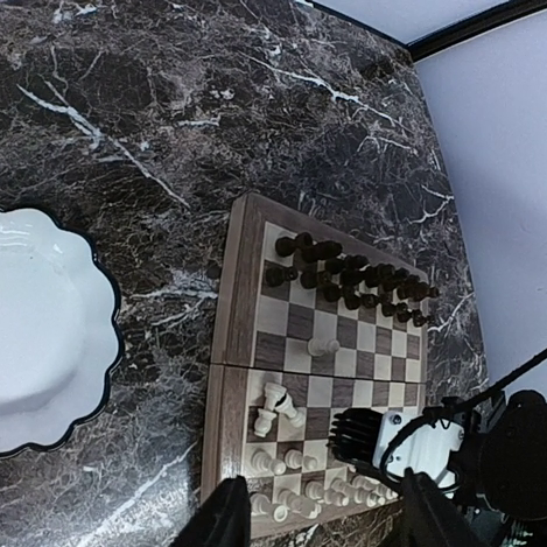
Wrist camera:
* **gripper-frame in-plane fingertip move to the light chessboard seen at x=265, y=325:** left: 44 mm / down: 74 mm
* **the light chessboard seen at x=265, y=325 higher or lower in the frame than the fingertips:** higher
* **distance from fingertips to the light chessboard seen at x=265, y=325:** 229 mm
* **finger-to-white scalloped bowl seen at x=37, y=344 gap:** 209 mm
